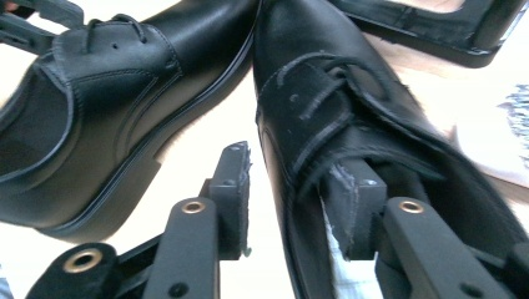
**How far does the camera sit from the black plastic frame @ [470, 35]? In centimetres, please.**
19

